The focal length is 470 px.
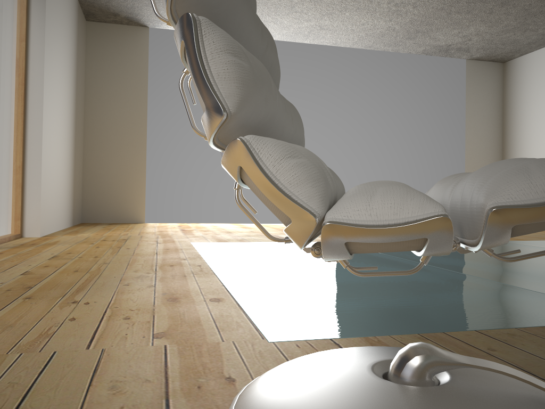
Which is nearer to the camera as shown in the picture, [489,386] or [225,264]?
[489,386]

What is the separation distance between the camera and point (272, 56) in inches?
34.5

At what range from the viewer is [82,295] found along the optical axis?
1532 mm

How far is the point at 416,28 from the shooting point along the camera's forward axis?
19.0ft

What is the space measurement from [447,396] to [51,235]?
151 inches

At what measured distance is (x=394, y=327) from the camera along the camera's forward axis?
121cm

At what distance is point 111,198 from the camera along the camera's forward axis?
5770mm

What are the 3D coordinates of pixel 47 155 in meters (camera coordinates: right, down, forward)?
(-1.83, -0.28, 3.84)

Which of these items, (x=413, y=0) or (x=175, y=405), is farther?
(x=413, y=0)

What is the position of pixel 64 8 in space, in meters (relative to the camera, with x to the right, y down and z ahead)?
(-1.94, -1.69, 4.41)

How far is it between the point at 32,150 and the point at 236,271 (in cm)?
239

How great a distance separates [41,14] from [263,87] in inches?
149

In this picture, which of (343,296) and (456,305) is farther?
(343,296)

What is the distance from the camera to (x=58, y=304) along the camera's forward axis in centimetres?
141

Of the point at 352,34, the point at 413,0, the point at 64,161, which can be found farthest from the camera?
the point at 352,34

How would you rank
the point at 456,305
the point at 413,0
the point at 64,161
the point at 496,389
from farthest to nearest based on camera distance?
the point at 413,0, the point at 64,161, the point at 456,305, the point at 496,389

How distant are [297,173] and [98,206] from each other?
5.67 meters

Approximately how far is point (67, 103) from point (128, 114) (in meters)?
1.20

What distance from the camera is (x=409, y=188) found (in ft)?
1.61

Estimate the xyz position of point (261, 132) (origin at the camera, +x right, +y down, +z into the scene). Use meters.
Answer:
(-0.02, -0.08, 0.62)

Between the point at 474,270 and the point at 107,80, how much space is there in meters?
4.93

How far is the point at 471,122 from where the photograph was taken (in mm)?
7012

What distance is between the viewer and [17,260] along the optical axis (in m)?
2.33
